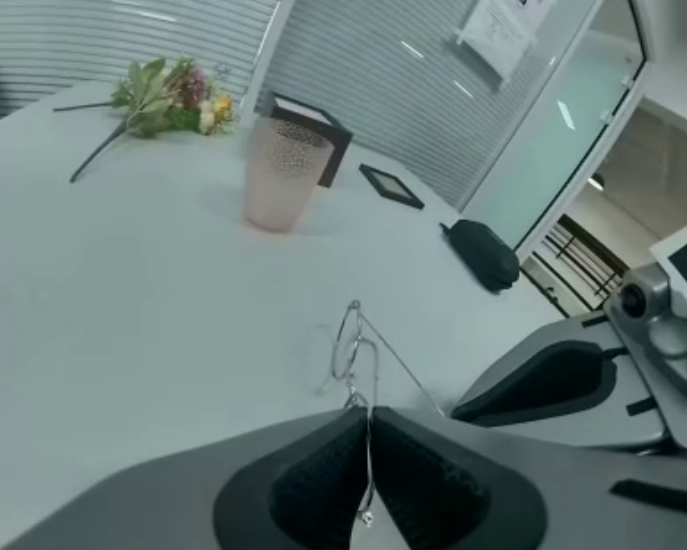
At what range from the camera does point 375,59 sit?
70.6cm

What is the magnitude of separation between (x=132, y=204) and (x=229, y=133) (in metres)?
0.326

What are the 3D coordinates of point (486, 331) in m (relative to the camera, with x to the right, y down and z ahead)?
(0.170, 0.067, 0.291)

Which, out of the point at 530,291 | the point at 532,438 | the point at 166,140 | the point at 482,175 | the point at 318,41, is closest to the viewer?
the point at 532,438

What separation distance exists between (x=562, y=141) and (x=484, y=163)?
2.557 ft

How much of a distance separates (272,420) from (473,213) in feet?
4.873

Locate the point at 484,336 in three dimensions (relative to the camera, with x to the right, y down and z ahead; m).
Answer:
(0.161, 0.071, 0.280)

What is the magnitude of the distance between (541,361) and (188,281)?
0.235 meters

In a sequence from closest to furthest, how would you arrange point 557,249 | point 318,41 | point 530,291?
point 530,291, point 318,41, point 557,249

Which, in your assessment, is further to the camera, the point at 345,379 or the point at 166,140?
the point at 166,140

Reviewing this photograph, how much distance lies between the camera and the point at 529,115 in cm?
98.8

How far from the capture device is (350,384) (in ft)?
0.562

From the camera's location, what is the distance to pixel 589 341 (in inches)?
4.46

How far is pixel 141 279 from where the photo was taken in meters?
0.165

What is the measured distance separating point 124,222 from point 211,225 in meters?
0.077

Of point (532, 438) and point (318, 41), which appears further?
point (318, 41)

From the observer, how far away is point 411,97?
32.43 inches

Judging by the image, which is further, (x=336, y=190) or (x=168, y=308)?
(x=336, y=190)

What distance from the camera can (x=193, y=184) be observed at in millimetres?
281

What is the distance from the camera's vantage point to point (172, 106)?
1.146ft

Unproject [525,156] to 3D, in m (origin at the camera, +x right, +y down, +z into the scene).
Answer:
(1.023, -0.688, 1.266)

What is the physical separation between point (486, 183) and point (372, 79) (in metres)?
0.807

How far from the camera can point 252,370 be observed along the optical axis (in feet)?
0.501
